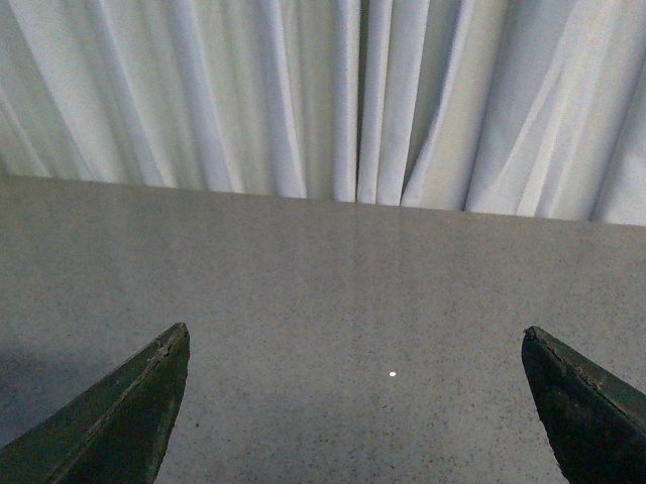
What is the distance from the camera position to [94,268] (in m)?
0.537

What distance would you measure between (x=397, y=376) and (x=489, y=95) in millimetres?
401

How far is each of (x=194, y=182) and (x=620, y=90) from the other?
679 millimetres

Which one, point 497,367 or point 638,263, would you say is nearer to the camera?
point 497,367

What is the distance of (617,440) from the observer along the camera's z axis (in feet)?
0.232

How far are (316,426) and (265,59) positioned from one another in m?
0.500

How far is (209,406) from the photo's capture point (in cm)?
35.6

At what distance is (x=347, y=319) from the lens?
446mm

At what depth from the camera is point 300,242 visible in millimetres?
583

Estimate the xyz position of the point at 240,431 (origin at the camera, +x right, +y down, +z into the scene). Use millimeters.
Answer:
(-69, 155, 336)

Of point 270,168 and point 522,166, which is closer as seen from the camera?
point 522,166

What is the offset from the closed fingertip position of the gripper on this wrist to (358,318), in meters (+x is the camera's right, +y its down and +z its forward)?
(0.032, 0.057, 0.347)

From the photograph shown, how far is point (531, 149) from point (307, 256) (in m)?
0.341

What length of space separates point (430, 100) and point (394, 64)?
72mm

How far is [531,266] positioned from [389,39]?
348 millimetres

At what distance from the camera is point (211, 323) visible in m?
0.447

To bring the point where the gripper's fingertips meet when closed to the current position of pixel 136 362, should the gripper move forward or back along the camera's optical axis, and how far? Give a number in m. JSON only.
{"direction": "back", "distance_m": 0.019}

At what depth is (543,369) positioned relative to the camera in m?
0.090

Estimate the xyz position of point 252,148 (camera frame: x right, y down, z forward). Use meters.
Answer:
(-0.123, -0.172, 0.702)

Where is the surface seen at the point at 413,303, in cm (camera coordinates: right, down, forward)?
(10.4, 6.5, 46.5)

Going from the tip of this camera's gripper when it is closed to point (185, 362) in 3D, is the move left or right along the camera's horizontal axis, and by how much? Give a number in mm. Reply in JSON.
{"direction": "left", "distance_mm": 41}

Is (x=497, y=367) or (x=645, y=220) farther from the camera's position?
(x=645, y=220)

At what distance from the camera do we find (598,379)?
77mm

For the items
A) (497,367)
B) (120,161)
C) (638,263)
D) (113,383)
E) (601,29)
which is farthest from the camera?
(120,161)

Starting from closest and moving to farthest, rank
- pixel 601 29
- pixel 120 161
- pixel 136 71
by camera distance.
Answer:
pixel 601 29 → pixel 136 71 → pixel 120 161

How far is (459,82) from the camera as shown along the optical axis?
21.17 inches

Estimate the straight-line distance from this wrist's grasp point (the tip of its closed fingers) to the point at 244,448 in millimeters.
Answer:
273
